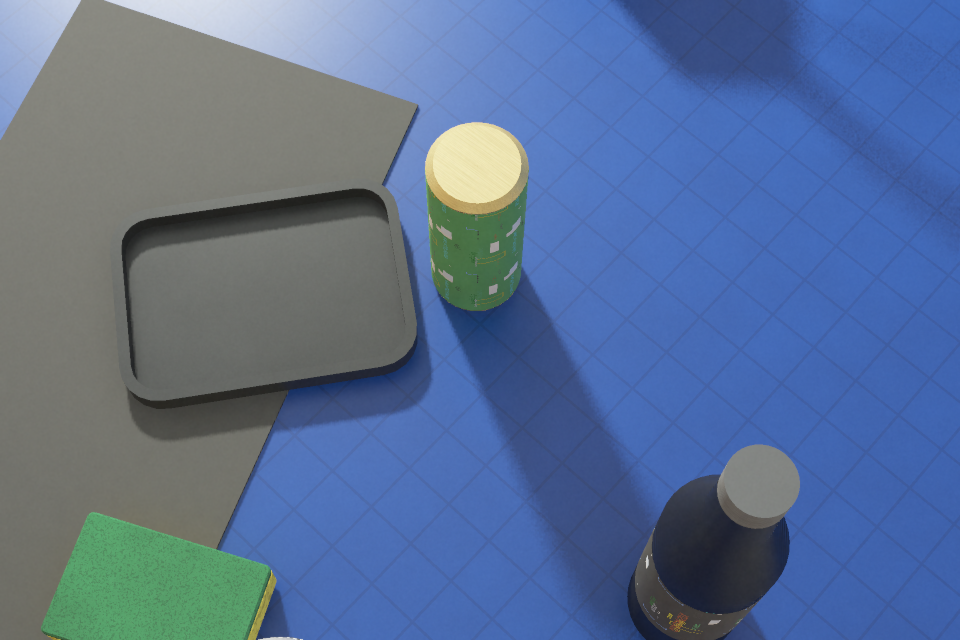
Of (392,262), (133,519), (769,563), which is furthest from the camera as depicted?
(392,262)

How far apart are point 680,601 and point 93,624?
30.4 cm

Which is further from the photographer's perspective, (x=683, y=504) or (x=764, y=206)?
(x=764, y=206)

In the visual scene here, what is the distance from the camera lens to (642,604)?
73.3cm

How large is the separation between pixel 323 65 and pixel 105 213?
0.165 m

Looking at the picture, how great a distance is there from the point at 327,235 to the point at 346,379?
9.2 cm

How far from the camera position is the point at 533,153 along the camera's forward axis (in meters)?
0.886

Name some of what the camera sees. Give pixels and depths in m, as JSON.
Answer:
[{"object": "can", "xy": [476, 214], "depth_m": 0.725}, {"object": "tray", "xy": [261, 293], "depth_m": 0.843}]

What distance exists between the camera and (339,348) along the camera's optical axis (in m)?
0.830

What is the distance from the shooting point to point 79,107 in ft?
2.932

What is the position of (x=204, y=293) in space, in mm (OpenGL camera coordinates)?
(-161, 16, -843)

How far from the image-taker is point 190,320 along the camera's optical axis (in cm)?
83.6

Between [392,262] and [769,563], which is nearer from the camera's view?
[769,563]

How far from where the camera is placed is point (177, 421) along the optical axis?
816 mm

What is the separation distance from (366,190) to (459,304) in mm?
91

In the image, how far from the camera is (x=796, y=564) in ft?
2.589

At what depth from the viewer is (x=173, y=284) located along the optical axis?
84.5cm

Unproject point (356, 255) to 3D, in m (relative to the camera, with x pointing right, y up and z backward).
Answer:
(-0.073, 0.038, -0.853)
